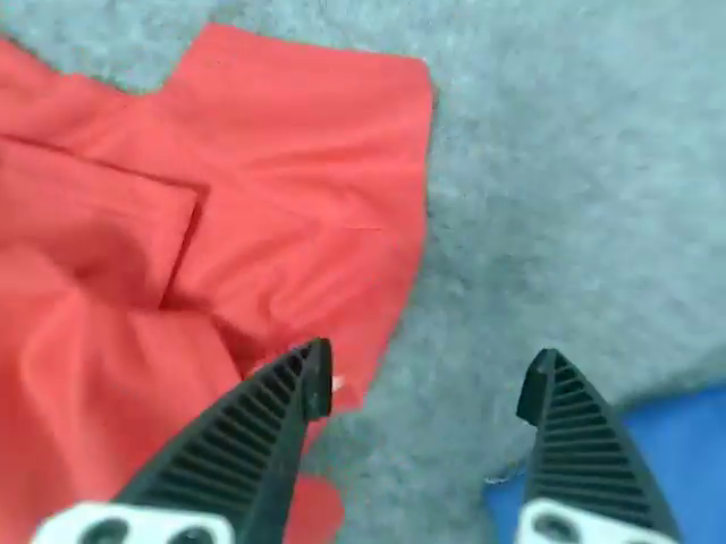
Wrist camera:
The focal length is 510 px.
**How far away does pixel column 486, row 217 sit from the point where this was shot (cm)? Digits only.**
24.8

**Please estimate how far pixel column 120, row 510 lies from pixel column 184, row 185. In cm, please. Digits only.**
16.8

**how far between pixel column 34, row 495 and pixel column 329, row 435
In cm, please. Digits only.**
11.7

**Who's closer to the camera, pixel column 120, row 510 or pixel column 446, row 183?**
pixel column 120, row 510

